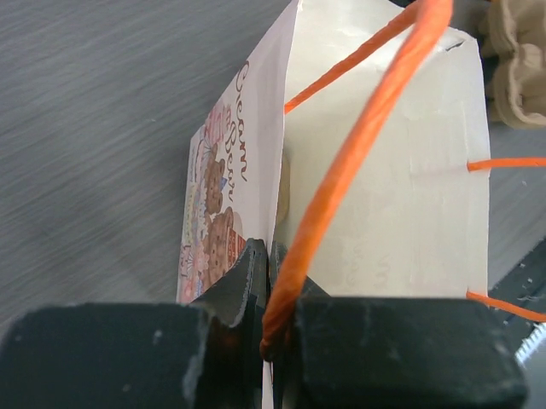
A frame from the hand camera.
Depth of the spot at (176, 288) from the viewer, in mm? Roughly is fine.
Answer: Looks like 398 millimeters.
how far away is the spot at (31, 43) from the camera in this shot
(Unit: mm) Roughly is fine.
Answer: Somewhere near 377 millimeters.
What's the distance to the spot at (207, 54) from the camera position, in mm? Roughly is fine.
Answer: Around 431 millimeters.
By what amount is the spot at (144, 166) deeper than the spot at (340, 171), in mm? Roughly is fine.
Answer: 324 millimeters farther.
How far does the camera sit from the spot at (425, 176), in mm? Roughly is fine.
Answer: Approximately 281 millimeters.
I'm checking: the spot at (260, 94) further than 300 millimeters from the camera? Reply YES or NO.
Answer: NO
